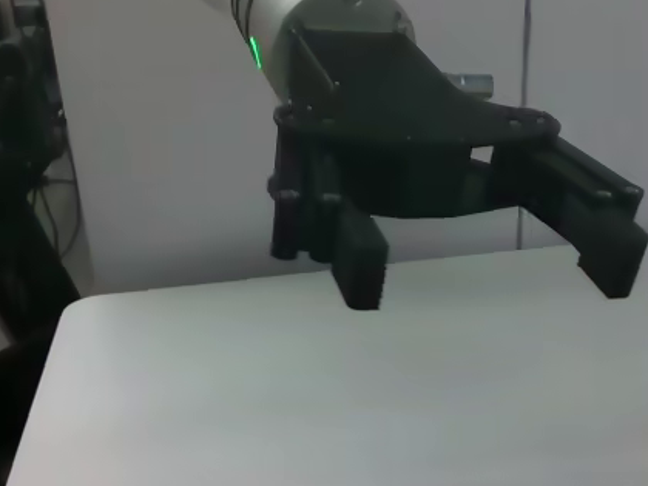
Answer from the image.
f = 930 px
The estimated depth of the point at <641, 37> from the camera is 82.5 centimetres.
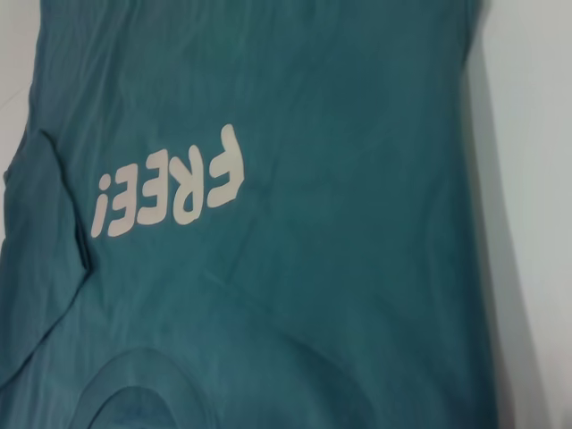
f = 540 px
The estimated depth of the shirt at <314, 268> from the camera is 27.2 centimetres.
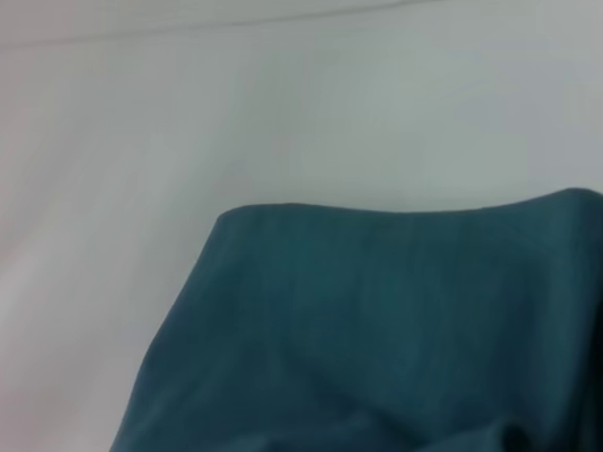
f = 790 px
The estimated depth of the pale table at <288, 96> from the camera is 49.6 centimetres.
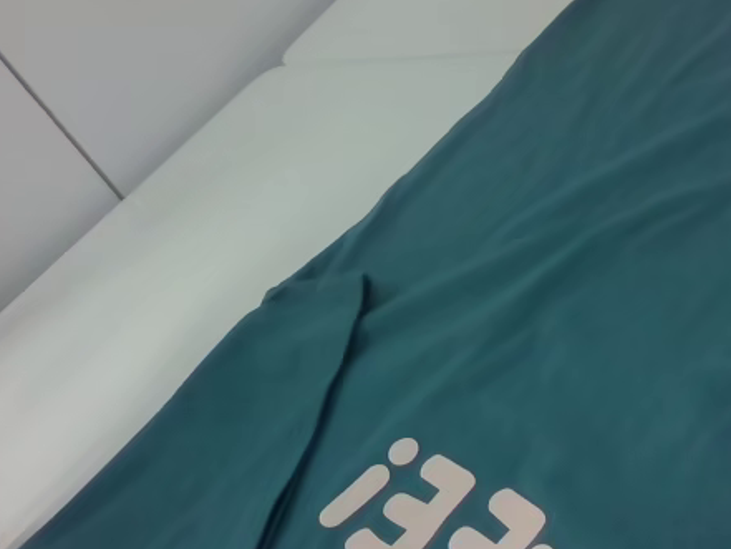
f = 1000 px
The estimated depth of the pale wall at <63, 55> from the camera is 86.3 centimetres.
